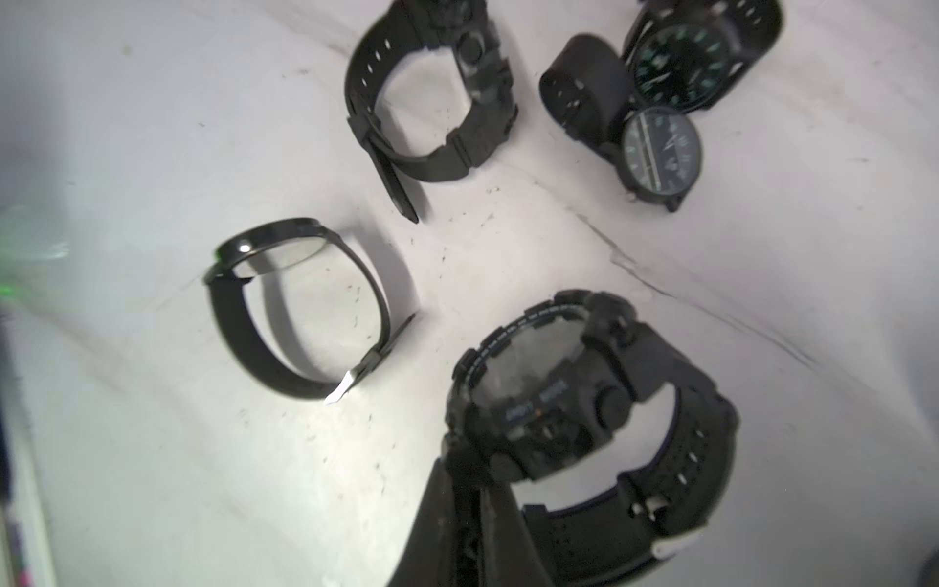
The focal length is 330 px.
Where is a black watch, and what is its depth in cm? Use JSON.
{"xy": [418, 25], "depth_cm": 15.4}
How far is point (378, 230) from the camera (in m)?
0.157
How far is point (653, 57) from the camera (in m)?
0.146
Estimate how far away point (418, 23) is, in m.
0.152
